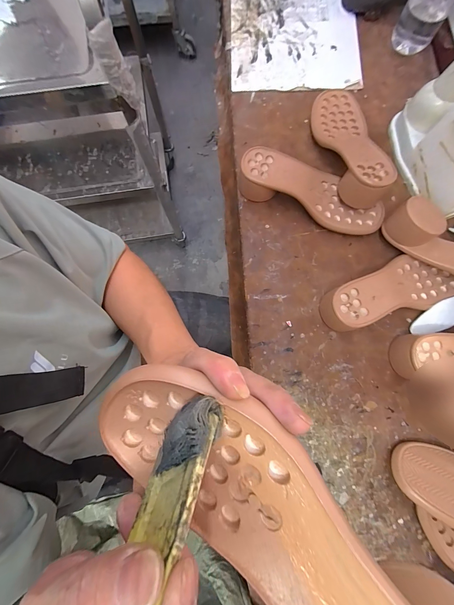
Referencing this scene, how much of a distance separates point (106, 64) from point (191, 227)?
76.1 centimetres

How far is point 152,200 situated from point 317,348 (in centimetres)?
85.7

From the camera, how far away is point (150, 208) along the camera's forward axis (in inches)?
38.68

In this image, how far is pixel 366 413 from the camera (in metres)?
0.365

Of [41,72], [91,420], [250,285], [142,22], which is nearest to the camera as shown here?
[91,420]

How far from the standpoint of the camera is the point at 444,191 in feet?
1.243

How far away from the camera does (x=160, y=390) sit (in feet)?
0.477

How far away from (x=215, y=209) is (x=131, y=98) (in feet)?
2.378

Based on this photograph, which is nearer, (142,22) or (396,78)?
(396,78)

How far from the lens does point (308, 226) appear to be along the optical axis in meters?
0.420

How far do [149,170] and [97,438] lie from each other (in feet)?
1.980

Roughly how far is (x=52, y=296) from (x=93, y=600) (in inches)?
7.94

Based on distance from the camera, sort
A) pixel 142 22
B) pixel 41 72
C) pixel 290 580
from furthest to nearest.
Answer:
pixel 142 22
pixel 41 72
pixel 290 580

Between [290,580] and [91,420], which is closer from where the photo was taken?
[290,580]

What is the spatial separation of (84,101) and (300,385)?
602mm

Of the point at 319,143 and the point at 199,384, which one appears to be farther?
the point at 319,143

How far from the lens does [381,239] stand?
0.409 m

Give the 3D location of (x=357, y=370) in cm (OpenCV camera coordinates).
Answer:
(18.9, 9.8, 37.7)

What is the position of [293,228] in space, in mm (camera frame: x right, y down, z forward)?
(108, -119, 419)

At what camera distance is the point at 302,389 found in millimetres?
373

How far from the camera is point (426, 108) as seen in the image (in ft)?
1.271

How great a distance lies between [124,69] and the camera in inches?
16.46

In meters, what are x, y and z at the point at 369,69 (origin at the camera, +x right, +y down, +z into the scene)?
(0.262, -0.427, 0.478)
